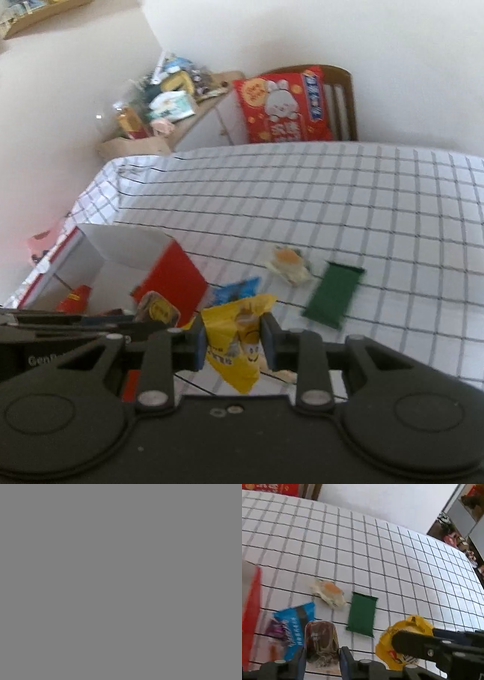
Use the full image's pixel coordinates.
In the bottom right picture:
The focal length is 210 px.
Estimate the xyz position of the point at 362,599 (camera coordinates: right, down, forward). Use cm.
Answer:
(-0.1, 3.3, 39.8)

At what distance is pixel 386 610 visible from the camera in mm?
416

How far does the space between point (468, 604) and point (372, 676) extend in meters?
0.557

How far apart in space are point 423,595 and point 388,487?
912mm

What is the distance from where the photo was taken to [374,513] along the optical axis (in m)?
1.312

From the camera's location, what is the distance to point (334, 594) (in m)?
0.351

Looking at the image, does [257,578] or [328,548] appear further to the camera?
[328,548]

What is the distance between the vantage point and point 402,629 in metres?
0.170

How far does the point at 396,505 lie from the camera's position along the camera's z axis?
1283mm

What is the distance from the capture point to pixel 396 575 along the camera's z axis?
0.493m

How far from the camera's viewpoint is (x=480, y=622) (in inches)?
20.77

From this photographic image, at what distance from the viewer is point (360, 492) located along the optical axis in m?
1.185

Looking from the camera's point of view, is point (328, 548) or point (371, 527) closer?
point (328, 548)

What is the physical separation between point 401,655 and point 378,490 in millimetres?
1192

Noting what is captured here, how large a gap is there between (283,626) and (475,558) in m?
2.678

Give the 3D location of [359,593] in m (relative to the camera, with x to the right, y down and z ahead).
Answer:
(-0.006, 0.021, 0.400)

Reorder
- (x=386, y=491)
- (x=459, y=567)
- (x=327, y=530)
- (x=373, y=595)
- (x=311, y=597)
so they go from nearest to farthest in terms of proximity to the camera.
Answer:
1. (x=311, y=597)
2. (x=373, y=595)
3. (x=327, y=530)
4. (x=459, y=567)
5. (x=386, y=491)
